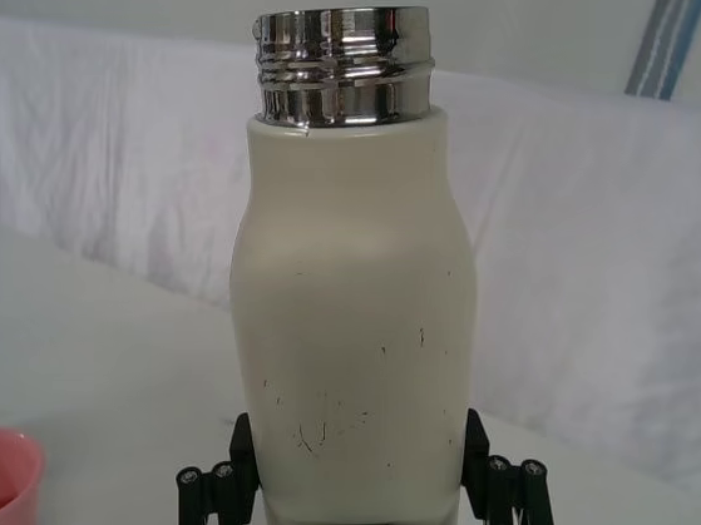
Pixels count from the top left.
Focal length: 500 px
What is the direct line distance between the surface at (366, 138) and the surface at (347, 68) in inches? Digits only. 0.6
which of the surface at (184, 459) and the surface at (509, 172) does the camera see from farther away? surface at (509, 172)
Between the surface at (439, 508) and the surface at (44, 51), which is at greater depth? surface at (44, 51)
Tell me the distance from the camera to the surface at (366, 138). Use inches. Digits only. 4.2
